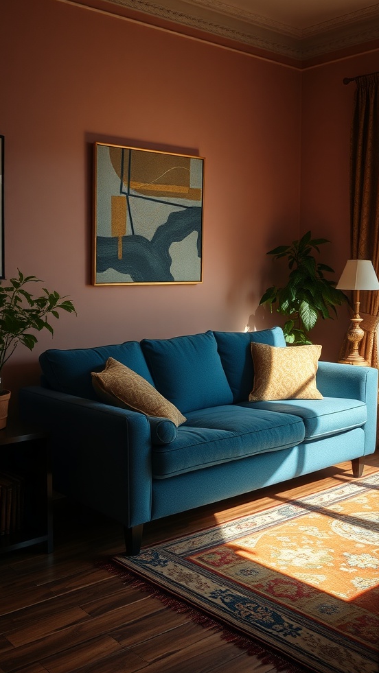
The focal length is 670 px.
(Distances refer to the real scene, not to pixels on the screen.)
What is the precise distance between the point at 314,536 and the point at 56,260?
7.29 ft

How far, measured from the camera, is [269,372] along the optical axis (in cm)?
453

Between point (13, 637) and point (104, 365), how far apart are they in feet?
5.43

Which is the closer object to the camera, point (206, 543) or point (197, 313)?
point (206, 543)

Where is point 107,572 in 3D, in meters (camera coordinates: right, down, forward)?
(-0.38, 1.08, 3.07)

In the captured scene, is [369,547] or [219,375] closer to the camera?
[369,547]

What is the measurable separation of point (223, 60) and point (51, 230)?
2.02m

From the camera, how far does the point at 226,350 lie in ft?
15.2

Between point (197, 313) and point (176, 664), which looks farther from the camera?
point (197, 313)

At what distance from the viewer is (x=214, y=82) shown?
16.4ft

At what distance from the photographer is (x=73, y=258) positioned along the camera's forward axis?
4.25m

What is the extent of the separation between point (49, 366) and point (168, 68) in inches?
91.3

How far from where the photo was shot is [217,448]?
3460 mm

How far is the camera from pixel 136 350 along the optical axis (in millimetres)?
4118

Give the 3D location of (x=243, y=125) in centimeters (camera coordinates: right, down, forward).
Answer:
(42, -166, 526)

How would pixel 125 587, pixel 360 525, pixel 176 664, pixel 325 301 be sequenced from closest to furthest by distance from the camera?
pixel 176 664, pixel 125 587, pixel 360 525, pixel 325 301

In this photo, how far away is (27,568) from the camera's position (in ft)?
10.2

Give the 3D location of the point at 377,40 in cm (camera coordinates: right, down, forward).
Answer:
(144, -227, 512)

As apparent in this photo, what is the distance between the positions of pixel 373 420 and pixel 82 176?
2528mm

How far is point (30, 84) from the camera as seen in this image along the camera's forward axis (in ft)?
13.0

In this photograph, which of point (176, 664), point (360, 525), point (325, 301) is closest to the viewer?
point (176, 664)

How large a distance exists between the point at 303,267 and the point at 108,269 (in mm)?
1692

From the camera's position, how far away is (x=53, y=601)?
2.81 m
